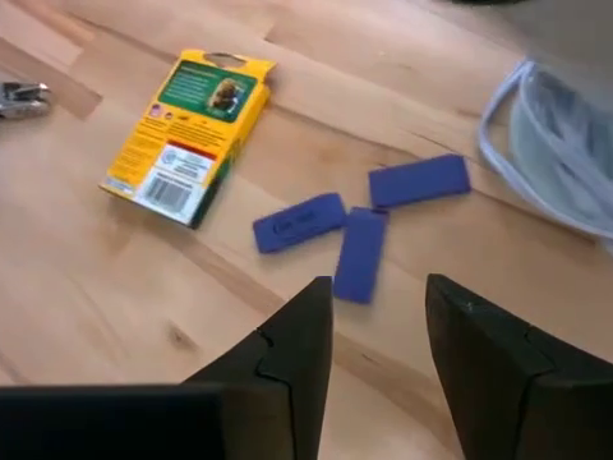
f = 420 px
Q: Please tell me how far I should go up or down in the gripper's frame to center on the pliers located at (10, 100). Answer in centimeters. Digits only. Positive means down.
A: -3.6
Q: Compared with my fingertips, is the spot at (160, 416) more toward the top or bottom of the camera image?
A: bottom
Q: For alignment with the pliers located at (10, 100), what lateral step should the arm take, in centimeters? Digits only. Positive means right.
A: -25.9
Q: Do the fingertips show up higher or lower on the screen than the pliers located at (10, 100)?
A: lower
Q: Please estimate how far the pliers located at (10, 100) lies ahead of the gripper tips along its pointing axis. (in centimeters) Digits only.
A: 22.0
